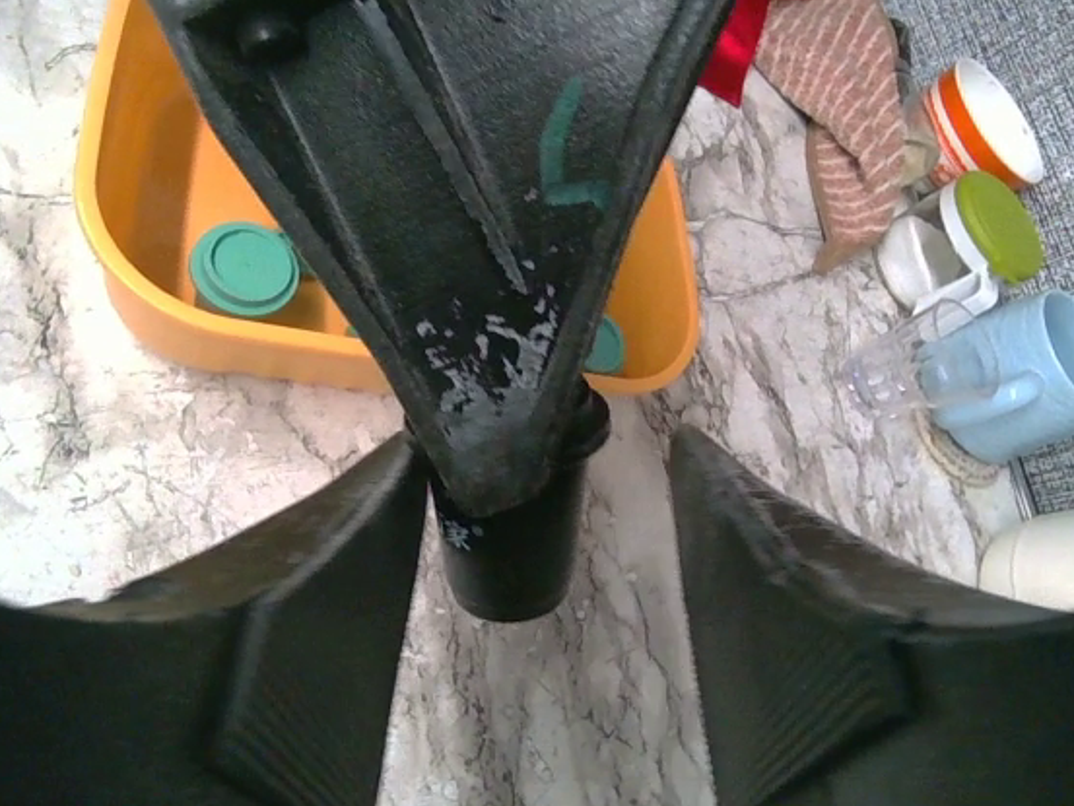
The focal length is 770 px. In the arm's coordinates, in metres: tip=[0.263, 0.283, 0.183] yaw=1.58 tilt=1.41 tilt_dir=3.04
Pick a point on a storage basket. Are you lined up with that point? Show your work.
Storage basket: pixel (150, 292)
Where the gripper would land, going straight down: (532, 453)
Error right in the picture ~ -0.073 m
Error up in the picture ~ 0.070 m
Picture right, in the arm's axes = (cos(yaw), sin(yaw)) = (cos(1.58), sin(1.58)) = (-0.009, 1.000)
Picture up, in the arm's axes = (-sin(yaw), cos(yaw)) = (-1.000, -0.009)
Move = error right * picture right + error up * picture up = -0.073 * (-0.009, 1.000) + 0.070 * (-1.000, -0.009) = (-0.069, -0.074) m
New position = tip + move = (0.263, 0.283) + (-0.069, -0.074) = (0.194, 0.209) m
Distance to move = sqrt((-0.069)**2 + (-0.074)**2) = 0.101 m
Lined up (within 0.02 m)? 0.101 >= 0.02, so no
